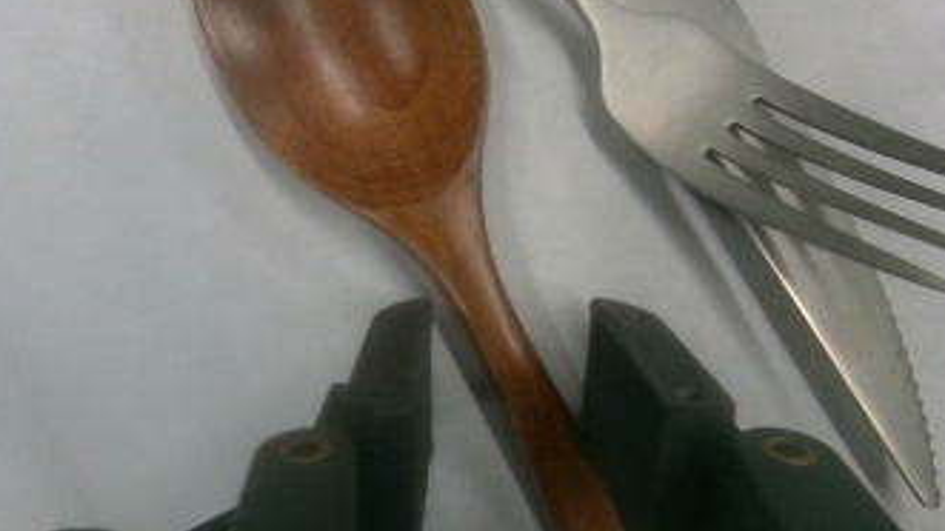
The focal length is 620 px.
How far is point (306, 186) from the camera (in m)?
0.11
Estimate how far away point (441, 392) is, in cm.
11.2
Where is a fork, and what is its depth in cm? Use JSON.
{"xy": [703, 107], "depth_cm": 10.5}
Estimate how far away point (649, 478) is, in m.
0.07
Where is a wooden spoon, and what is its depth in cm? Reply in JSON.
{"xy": [346, 41], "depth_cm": 9.4}
